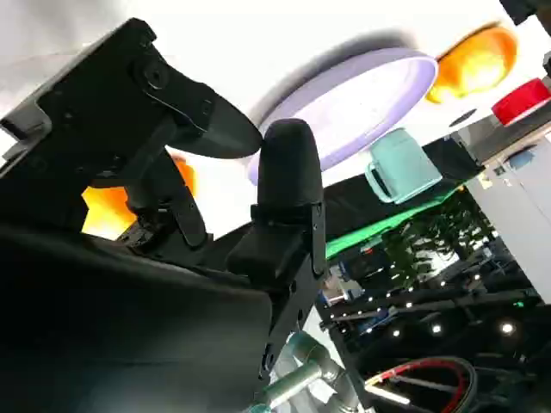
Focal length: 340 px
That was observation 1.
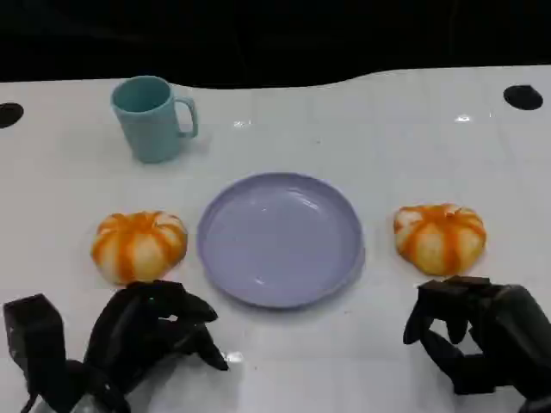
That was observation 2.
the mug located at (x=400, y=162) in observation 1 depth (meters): 0.49
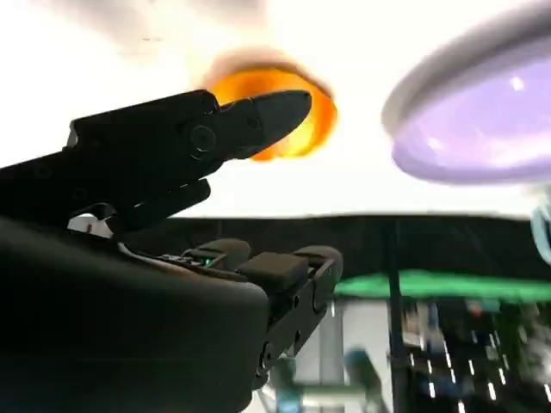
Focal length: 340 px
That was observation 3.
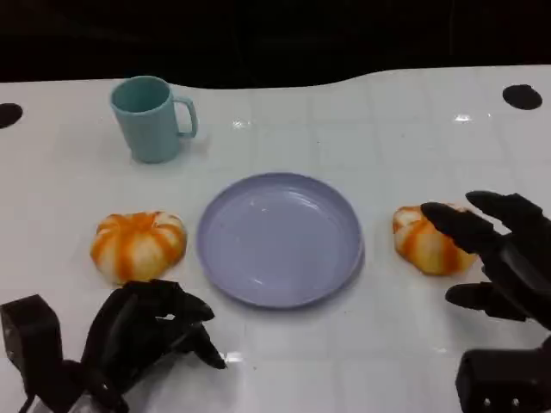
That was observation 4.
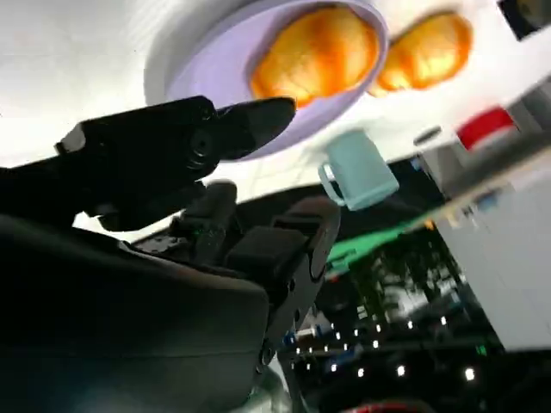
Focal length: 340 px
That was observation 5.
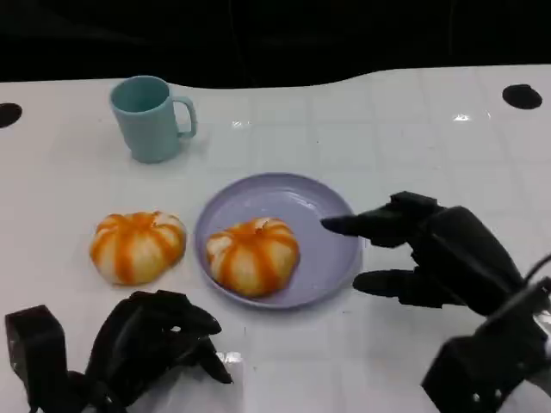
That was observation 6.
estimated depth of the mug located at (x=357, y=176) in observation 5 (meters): 0.46
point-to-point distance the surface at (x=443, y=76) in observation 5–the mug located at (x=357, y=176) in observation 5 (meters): 0.17
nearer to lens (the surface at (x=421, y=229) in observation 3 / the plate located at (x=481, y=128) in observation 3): plate located at (x=481, y=128) in observation 3
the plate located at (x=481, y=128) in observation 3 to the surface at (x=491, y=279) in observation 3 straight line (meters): 0.67
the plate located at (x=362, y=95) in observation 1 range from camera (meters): 0.32
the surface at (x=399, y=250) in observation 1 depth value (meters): 3.89
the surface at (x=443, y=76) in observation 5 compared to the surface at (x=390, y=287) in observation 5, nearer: surface at (x=443, y=76) in observation 5
